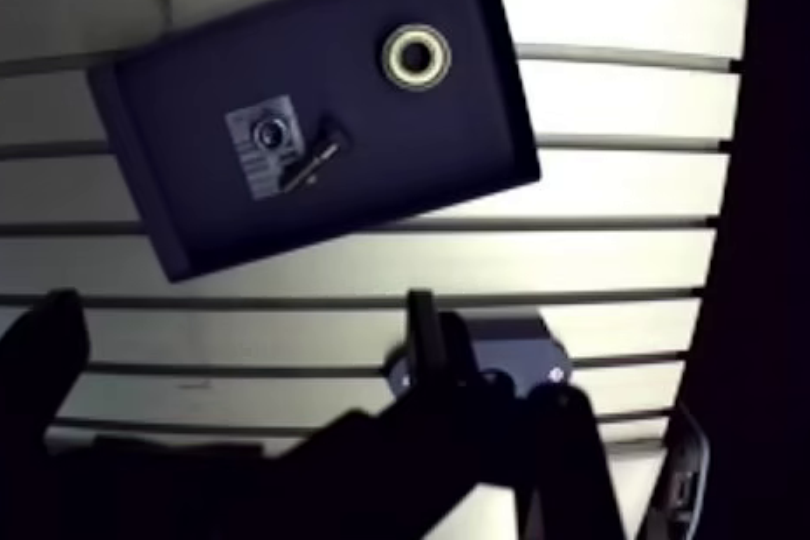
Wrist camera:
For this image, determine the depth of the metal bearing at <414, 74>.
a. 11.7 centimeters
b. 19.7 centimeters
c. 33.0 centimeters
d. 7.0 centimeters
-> c
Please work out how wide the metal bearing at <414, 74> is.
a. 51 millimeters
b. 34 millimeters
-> b
